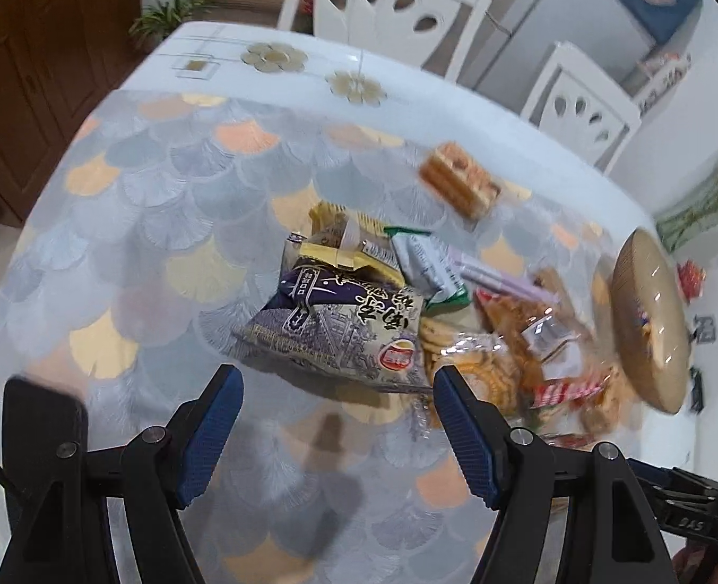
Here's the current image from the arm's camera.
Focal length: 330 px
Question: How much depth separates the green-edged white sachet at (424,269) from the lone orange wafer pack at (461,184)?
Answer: 5.3cm

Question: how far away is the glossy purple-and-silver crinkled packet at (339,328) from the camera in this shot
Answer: 17.2cm

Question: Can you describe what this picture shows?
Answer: A gripper with two dark fingers is held over a table with a scale-patterned cover and a pile of packaged snacks on it.

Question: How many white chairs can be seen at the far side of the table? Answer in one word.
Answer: Two

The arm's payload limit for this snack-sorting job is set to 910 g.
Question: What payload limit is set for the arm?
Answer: 910 g

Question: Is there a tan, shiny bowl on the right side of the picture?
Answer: Yes, there is a tan, shiny bowl on the right.

